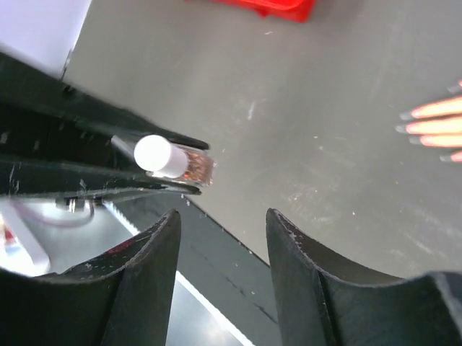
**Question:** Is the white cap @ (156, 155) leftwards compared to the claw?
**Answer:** yes

